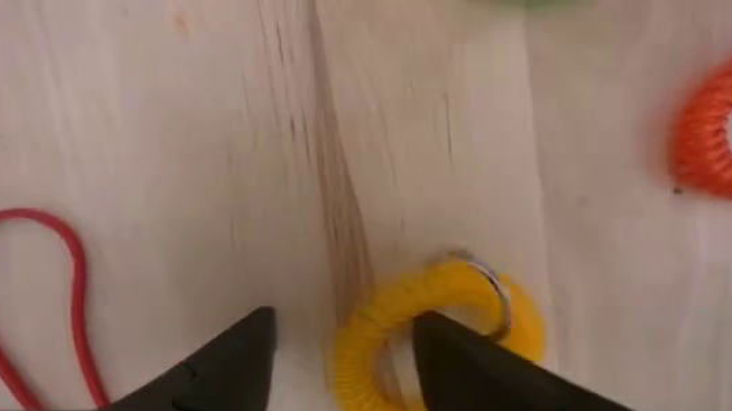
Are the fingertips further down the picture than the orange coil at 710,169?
Yes
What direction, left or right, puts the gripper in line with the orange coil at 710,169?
Right
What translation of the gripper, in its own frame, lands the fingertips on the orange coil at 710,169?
Right by 8.2 cm, up by 3.7 cm and forward by 0.5 cm
